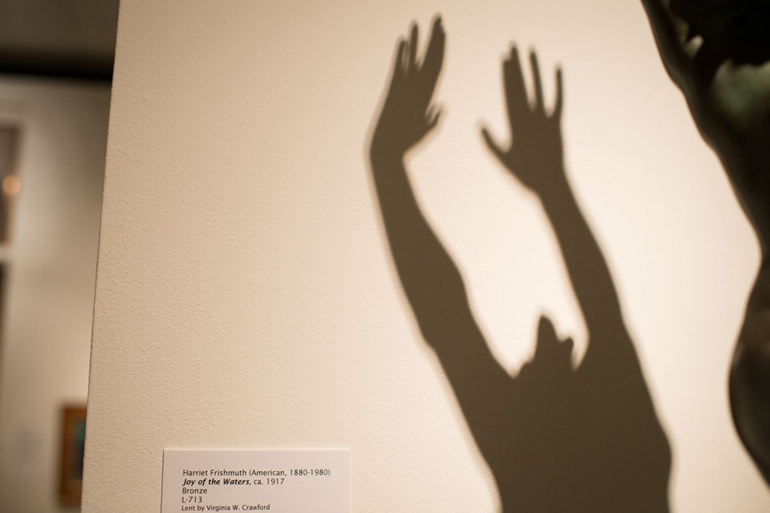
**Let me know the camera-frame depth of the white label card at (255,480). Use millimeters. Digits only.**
658

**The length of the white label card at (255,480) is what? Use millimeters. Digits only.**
140

